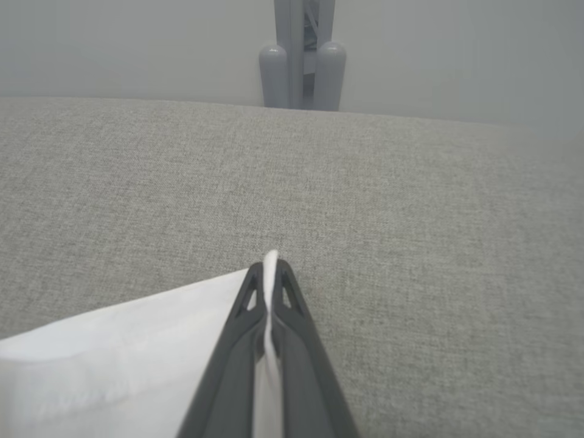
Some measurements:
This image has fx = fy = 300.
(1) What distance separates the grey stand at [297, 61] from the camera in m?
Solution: 0.433m
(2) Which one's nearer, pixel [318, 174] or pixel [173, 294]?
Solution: Pixel [173, 294]
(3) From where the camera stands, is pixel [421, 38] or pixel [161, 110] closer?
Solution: Pixel [161, 110]
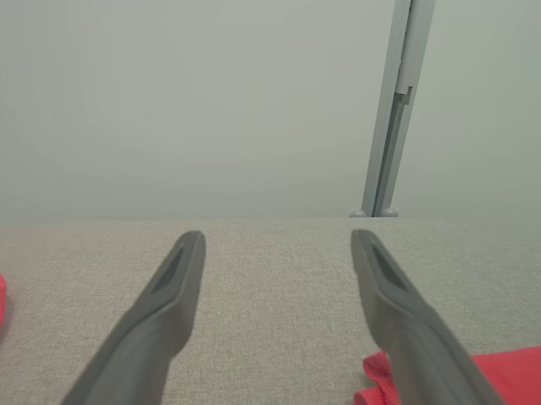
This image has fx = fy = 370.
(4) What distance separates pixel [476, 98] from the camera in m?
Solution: 0.727m
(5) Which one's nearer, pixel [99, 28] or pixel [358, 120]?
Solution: Pixel [99, 28]
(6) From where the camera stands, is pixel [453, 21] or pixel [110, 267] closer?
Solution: Pixel [110, 267]
